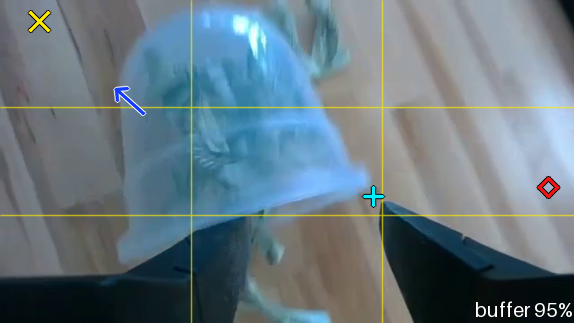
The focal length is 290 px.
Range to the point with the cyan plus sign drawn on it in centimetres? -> 19.6
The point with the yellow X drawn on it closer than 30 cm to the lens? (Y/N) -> Y
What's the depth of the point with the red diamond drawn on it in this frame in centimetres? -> 22.0
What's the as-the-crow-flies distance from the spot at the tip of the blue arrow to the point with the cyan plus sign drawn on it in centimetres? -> 17.7
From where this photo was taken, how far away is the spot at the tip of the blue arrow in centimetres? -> 17.7
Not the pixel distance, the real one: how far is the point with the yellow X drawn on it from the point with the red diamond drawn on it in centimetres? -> 36.8
